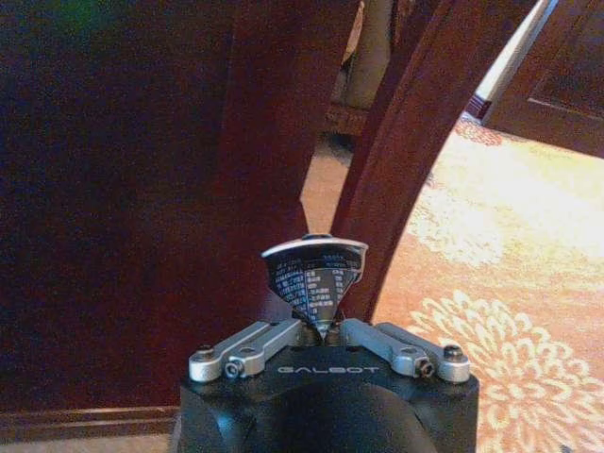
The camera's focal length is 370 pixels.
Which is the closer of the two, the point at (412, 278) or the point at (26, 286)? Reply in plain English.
Out of the point at (412, 278) and the point at (26, 286), closest to the camera is the point at (26, 286).
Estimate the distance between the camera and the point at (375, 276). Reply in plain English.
The distance from the camera to the point at (375, 276) is 40.6 cm.
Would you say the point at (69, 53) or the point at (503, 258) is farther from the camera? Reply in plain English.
From the camera's viewpoint, the farther of the point at (69, 53) and the point at (503, 258) is the point at (503, 258).
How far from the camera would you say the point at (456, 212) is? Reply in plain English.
From where the picture was taken, the point at (456, 212) is about 107.9 cm away.
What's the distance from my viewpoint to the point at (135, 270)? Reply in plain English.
The point at (135, 270) appears at a camera distance of 57.5 cm.
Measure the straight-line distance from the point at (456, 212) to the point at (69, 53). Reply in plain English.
The straight-line distance between the point at (456, 212) and the point at (69, 53) is 99.0 cm.
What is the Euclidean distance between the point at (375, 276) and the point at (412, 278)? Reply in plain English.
The segment joining the point at (375, 276) and the point at (412, 278) has a length of 45.1 cm.
